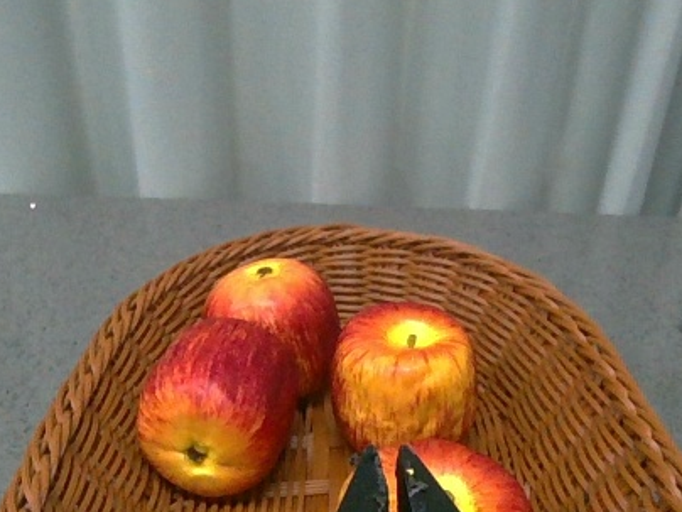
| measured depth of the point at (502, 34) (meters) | 0.56 |
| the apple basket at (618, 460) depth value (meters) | 0.26 |
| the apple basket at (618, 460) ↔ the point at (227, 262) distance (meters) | 0.22 |
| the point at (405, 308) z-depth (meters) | 0.32 |
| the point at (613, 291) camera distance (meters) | 0.50 |
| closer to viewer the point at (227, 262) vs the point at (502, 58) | point at (227, 262) |
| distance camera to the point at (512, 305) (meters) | 0.36 |
